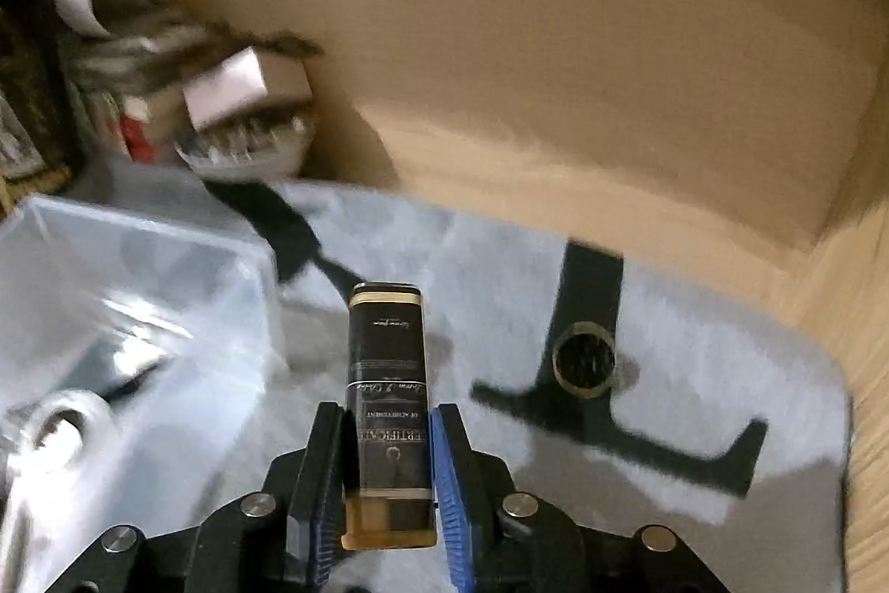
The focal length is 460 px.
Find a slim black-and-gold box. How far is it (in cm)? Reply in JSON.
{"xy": [388, 394], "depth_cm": 12.0}
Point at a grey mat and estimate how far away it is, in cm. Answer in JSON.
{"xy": [729, 409], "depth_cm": 19.5}
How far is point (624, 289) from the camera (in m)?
0.255
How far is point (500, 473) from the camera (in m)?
0.092
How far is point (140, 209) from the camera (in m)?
0.303
